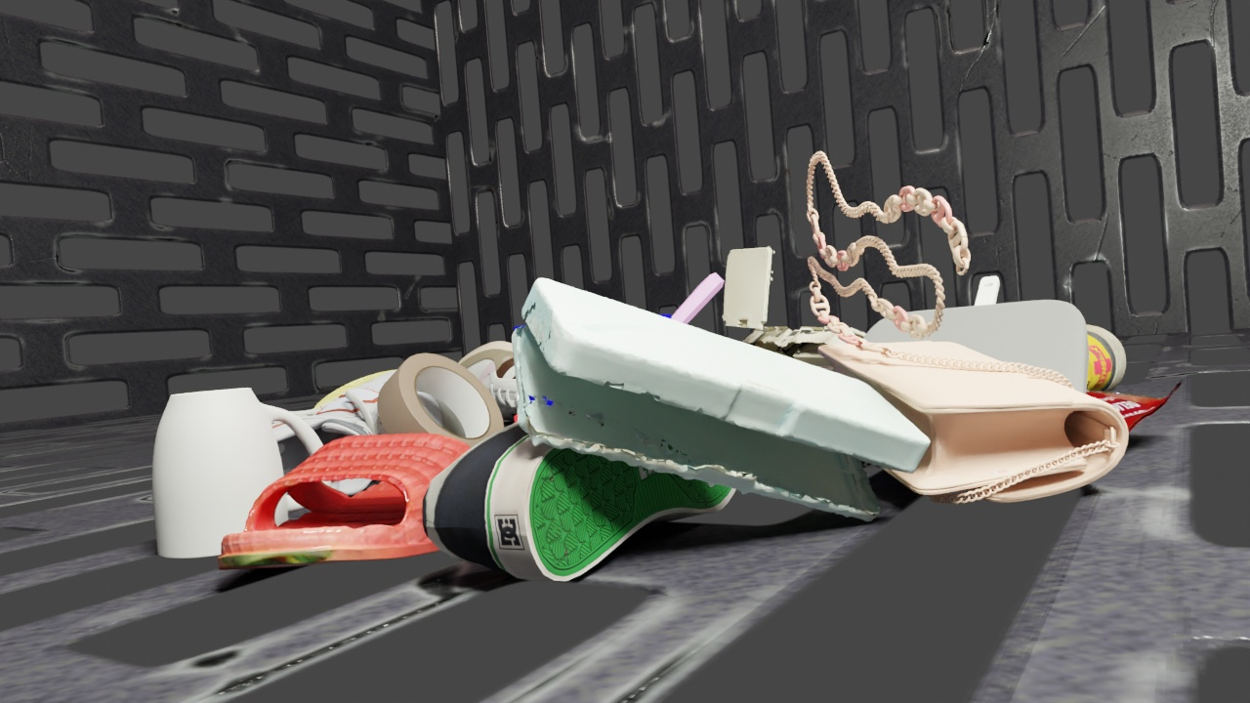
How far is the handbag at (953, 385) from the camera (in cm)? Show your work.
Opposite edges: (814, 153), (1086, 485)
True span across the line of sight ≈ 23.6 cm
Apparent span = sqrt((1086 - 814)^2 + (485 - 153)^2) = 429 px
Focal length ≈ 900 px
Depth = focal length * true span / apparent span = 900 * 23.6 / 429 = 49.5 cm
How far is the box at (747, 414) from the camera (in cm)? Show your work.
Opposite edges: (512, 337), (918, 467)
True span across the line of sight ≈ 19.6 cm
Apparent span = sqrt((918 - 512)^2 + (467 - 337)^2) = 426 px
Depth = focal length * true span / apparent span = 900 * 19.6 / 426 = 41.4 cm
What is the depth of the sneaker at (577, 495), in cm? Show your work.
Opposite edges: (424, 521), (732, 490)
True span across the line of sight ≈ 16.1 cm
Apparent span = sqrt((732 - 424)^2 + (521 - 490)^2) = 310 px
Depth = focal length * true span / apparent span = 900 * 16.1 / 310 = 46.7 cm
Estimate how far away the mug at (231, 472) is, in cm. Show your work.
Opposite edges: (213, 389), (212, 556)
True span across the line of sight ≈ 10.1 cm
Apparent span = sqrt((213 - 212)^2 + (556 - 389)^2) = 167 px
Depth = focal length * true span / apparent span = 900 * 10.1 / 167 = 54.4 cm
